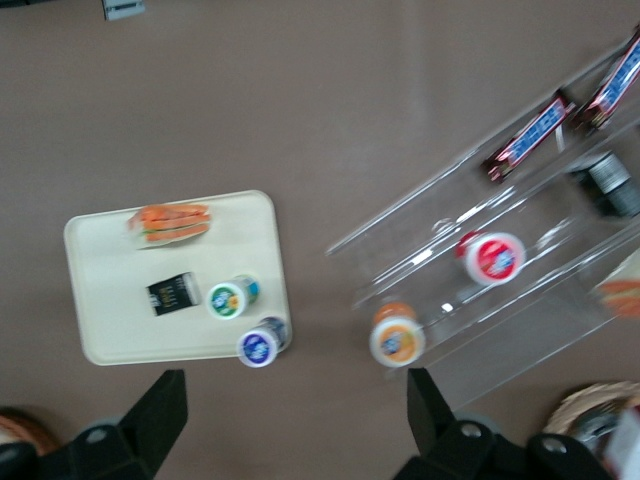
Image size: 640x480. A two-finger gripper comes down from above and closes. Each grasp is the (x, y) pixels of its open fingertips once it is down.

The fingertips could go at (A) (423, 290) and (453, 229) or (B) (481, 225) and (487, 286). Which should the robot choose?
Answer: B

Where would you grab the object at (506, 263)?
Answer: [[471, 286], [502, 224]]

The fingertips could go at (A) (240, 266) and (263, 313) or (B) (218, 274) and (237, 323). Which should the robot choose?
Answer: B

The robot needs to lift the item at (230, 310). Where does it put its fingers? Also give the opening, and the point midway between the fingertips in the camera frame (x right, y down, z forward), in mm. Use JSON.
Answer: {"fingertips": [[220, 276], [245, 318]], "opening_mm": 74, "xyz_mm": [-136, 84, 574]}

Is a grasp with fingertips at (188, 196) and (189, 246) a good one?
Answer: No

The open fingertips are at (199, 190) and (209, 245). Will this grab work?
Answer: No

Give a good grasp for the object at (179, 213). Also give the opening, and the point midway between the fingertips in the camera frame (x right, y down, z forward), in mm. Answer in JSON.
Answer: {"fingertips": [[145, 197], [150, 252]], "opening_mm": 81, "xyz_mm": [-258, -23, 561]}

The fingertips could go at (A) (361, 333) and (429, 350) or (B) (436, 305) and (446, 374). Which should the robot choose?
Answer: A

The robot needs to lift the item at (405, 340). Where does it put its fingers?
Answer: [[363, 335], [430, 330]]

